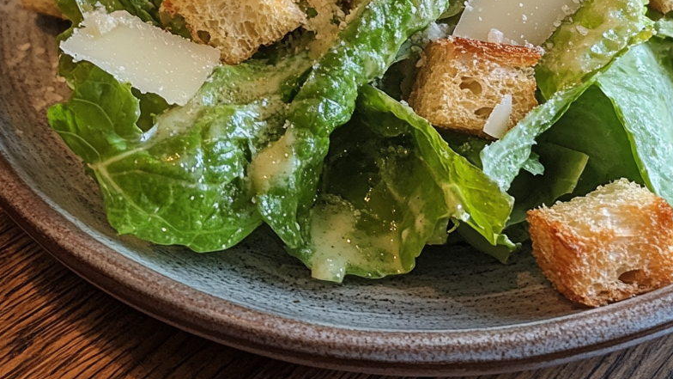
### what is distance between the green lettuce located at <360, 66> and the point at <566, 275>
0.062 m

### Give the 3D distance separating the shaved parmesan cheese located at <142, 55> and the point at <222, 203>.
0.039 m

### At what distance from the camera does the green lettuce located at <360, 66> appear?
0.295 m

### Camera-to-crouton located at <606, 243> range?
0.273 m

### the shaved parmesan cheese located at <142, 55> further than 0.4 m from cam
Return a boolean.
false

